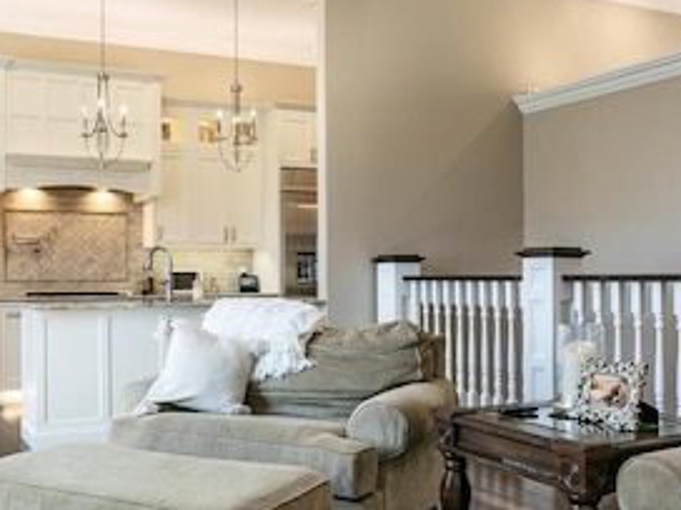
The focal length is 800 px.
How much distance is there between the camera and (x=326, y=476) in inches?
103

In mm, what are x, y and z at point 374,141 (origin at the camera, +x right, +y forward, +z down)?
(214, 5706, -784)

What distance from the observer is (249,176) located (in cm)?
804

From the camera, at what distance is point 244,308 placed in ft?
12.3

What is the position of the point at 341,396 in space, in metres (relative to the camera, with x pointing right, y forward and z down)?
(0.00, 3.30, 0.59)

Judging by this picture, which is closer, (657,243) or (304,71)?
(657,243)

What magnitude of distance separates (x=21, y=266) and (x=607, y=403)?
6.11m

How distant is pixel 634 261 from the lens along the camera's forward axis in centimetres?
577

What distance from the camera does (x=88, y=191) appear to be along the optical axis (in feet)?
24.7

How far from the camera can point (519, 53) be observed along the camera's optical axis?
642cm

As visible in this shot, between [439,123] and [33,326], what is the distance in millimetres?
3193

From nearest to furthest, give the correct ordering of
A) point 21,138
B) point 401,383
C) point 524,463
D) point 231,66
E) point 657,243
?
point 524,463
point 401,383
point 657,243
point 21,138
point 231,66

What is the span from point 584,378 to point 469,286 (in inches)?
94.4

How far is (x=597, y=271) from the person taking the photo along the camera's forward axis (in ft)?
19.7

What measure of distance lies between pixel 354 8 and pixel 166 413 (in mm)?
3481

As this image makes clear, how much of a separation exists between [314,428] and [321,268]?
104 inches

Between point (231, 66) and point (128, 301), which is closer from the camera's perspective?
point (128, 301)

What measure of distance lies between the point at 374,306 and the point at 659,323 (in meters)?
2.18

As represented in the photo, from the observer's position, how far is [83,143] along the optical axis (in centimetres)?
704

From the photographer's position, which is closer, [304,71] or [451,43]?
[451,43]

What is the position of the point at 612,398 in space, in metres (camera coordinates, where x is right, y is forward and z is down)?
(0.78, 2.41, 0.43)

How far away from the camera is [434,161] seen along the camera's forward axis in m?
5.97

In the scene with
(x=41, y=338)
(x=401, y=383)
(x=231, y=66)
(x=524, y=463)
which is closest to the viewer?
(x=524, y=463)
